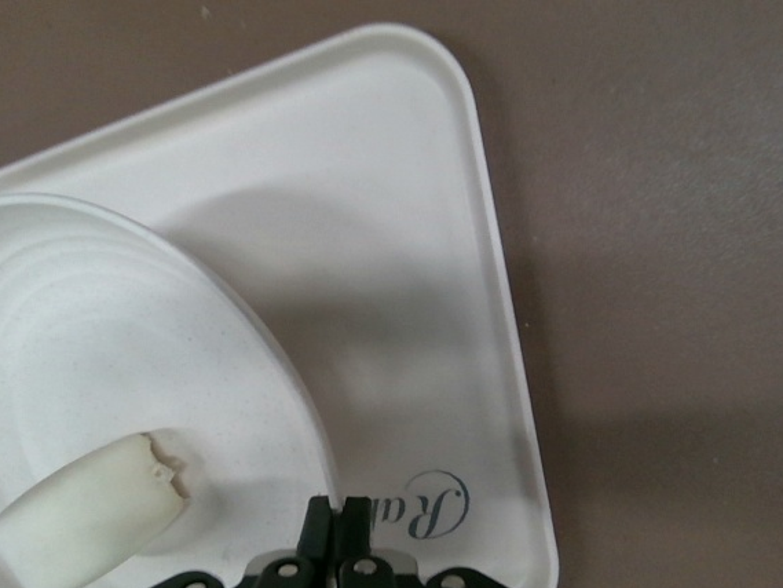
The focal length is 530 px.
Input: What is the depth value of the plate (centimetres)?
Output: 18.3
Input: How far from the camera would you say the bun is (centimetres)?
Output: 16.9
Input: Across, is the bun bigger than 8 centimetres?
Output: no
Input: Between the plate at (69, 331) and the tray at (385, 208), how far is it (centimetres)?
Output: 11.9
